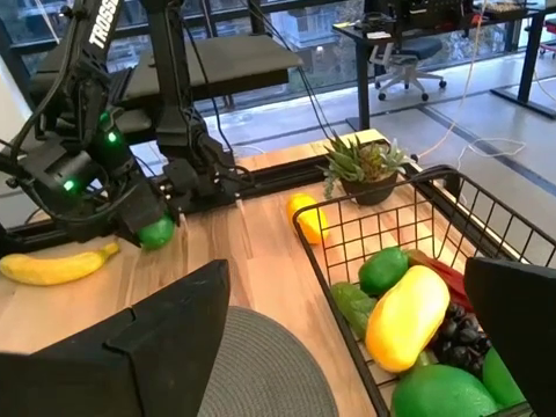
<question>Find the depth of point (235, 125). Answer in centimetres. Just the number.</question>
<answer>336.0</answer>
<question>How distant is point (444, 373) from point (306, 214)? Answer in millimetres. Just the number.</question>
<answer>307</answer>
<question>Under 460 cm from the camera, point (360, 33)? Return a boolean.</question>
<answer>true</answer>
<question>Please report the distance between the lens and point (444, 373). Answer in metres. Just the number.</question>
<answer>0.301</answer>
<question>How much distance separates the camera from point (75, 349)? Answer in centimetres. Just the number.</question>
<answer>6.2</answer>
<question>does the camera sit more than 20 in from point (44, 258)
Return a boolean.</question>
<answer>true</answer>
